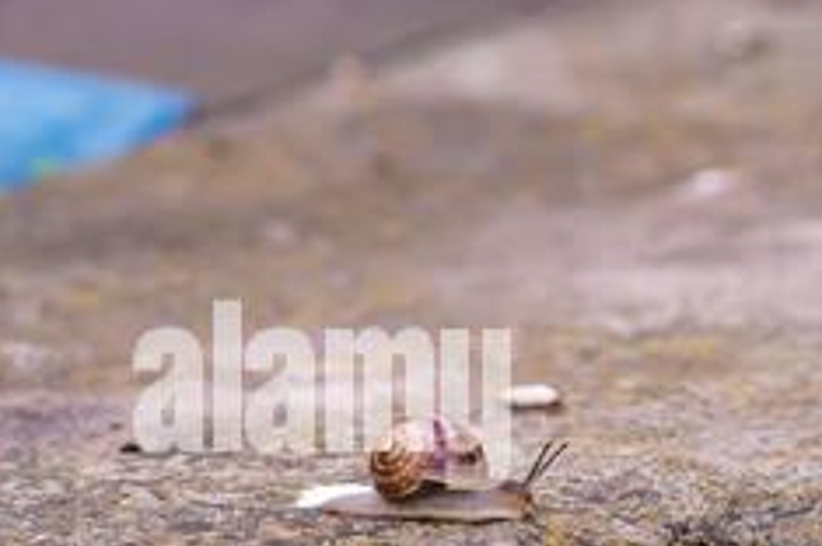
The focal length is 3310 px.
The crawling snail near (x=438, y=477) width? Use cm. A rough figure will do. around 2 cm
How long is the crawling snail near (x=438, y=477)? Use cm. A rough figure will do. around 5 cm
